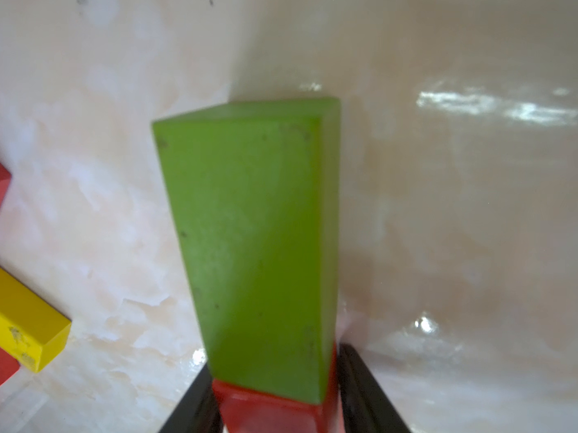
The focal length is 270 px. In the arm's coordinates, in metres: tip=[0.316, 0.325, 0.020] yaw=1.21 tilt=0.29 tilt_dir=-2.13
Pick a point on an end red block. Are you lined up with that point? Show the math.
End red block: pixel (279, 430)
Where the gripper would land: (281, 365)
Offset right in the picture ≈ 0.006 m
Offset up in the picture ≈ 0.004 m
Picture right, in the arm's axes = (cos(yaw), sin(yaw)) = (cos(1.21), sin(1.21)) = (0.353, 0.936)
Picture up, in the arm's axes = (-sin(yaw), cos(yaw)) = (-0.936, 0.353)
Move = offset right × picture right + offset up × picture up = 0.006 × (0.353, 0.936) + 0.004 × (-0.936, 0.353) = (-0.002, 0.007) m
Target = tip + move = (0.316, 0.325) + (-0.002, 0.007) = (0.314, 0.332) m
Distance to move = √((-0.002)² + 0.007²) = 0.007 m
Lined up (within 0.02 m)? 0.007 < 0.02, so yes
